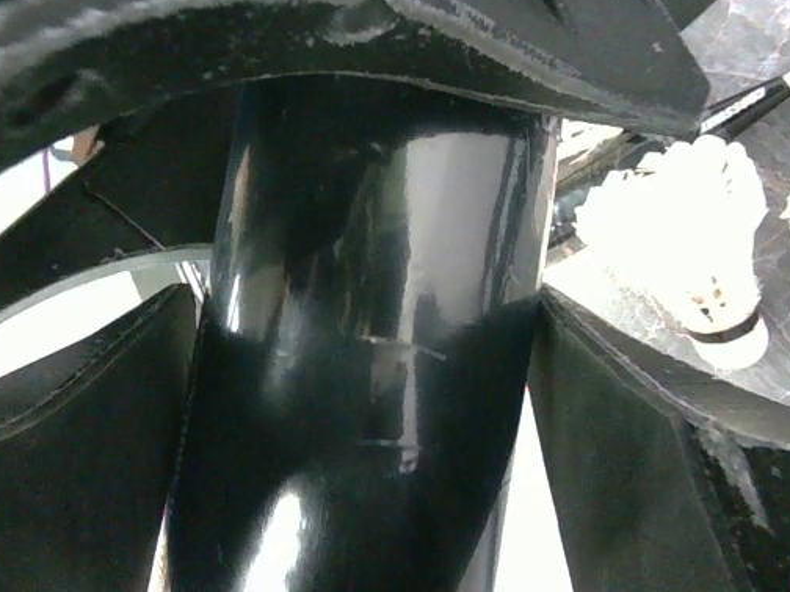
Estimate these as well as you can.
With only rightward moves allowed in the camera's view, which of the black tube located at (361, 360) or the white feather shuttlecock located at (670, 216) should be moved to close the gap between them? the black tube
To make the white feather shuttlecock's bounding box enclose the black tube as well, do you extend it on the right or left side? left
